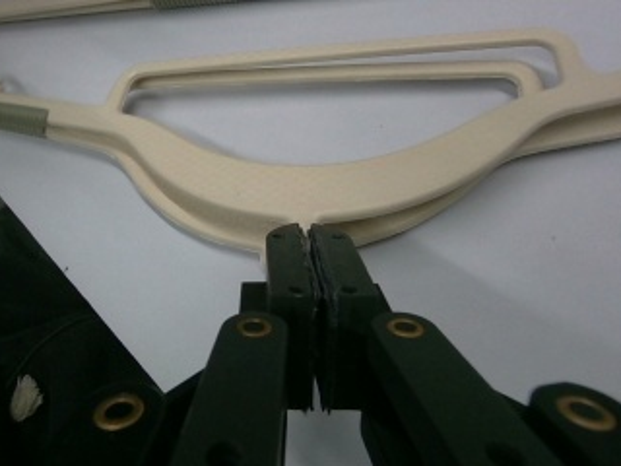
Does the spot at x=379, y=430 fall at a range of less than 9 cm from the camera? yes
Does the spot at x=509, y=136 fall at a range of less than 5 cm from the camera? no
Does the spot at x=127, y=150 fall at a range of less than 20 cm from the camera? yes
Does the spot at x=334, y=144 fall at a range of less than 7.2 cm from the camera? no
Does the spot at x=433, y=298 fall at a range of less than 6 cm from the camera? no
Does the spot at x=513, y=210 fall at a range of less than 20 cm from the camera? yes
